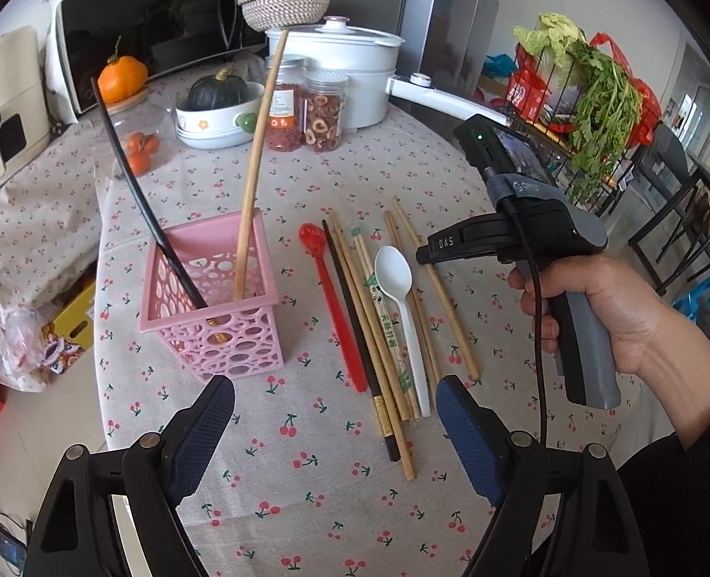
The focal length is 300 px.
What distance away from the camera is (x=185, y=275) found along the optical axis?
17.1 centimetres

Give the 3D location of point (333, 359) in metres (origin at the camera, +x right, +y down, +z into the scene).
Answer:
(-0.017, 0.057, 0.233)

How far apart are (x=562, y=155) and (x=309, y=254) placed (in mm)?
513

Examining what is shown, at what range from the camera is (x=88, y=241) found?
1.333ft

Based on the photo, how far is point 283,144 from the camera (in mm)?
399

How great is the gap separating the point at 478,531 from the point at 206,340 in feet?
0.798

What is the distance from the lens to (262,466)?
0.571 ft

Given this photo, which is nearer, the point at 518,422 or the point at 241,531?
the point at 241,531

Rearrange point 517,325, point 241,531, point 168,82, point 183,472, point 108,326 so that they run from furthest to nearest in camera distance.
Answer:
point 168,82
point 517,325
point 108,326
point 241,531
point 183,472

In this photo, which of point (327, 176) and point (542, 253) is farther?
point (327, 176)

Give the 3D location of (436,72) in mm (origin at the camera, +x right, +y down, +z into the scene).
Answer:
(242, -614, 650)

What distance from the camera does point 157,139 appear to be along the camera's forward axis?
0.371 metres

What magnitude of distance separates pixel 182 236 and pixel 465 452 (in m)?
0.195

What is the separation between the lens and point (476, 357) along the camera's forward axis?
24.9cm

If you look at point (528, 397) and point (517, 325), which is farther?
point (517, 325)

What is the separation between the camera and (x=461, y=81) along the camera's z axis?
2.959 ft

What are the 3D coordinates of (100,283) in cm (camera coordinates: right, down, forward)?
(-27.6, -0.9, 23.3)

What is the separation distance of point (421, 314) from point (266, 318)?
15.1 cm

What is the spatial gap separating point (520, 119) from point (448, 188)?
269mm

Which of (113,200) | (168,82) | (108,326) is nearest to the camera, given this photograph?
(108,326)

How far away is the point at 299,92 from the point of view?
1.104 ft

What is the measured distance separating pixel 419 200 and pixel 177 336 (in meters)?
0.332

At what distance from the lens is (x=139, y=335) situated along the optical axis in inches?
8.45
